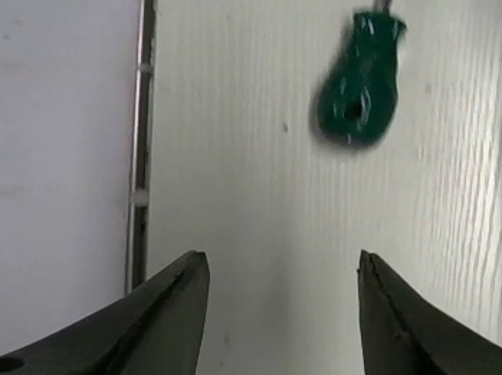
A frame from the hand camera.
The stubby green screwdriver @ (363, 81) lies ahead of the gripper tips, along the gripper axis, by 4.3 inches.
The TCP must translate sideways to align with the stubby green screwdriver @ (363, 81), by 1.2 inches to the right.
